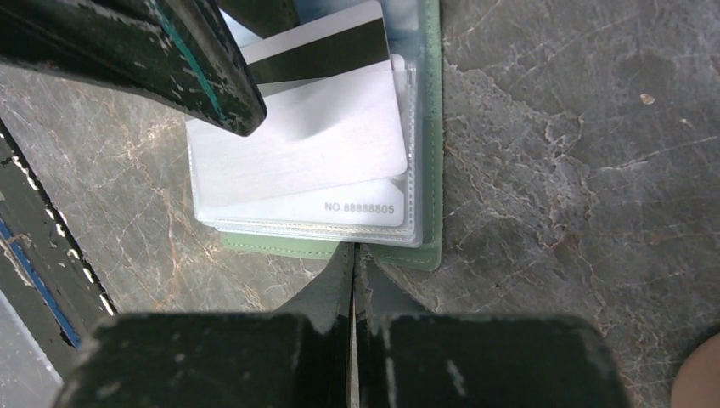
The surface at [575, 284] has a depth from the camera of 0.130 metres.
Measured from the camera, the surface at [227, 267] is 0.192 metres away.
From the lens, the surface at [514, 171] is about 0.125 metres away.
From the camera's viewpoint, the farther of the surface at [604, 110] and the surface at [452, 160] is the surface at [452, 160].
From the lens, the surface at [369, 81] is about 0.114 metres away.
